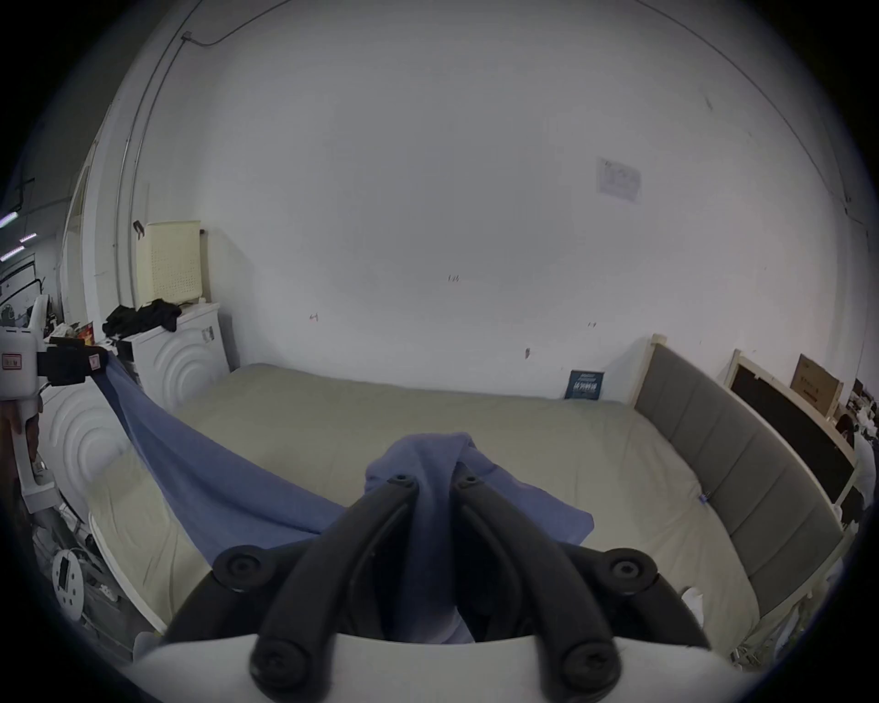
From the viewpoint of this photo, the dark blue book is 43 inches away.
